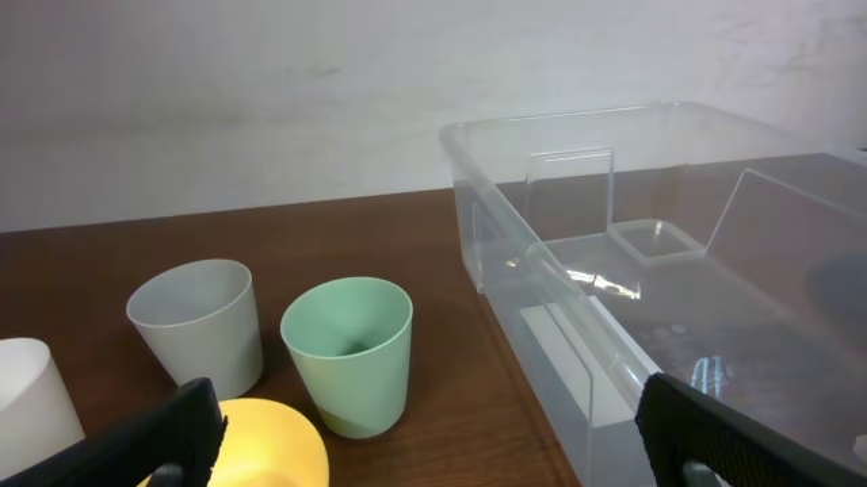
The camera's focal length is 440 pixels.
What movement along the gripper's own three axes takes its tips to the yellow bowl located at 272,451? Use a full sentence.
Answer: To touch the yellow bowl located at 272,451, the robot must shift its gripper 0.10 m to the left, 0.15 m down and 0.11 m forward.
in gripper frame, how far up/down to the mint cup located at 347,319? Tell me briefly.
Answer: Move the gripper 0.11 m down.
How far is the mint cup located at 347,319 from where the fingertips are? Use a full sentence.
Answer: Distance from the claw tips to the mint cup located at 347,319 is estimated at 0.22 m.
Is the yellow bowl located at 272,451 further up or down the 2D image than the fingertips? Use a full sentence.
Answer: The yellow bowl located at 272,451 is further down in the 2D image.
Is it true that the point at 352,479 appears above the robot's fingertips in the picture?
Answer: No.
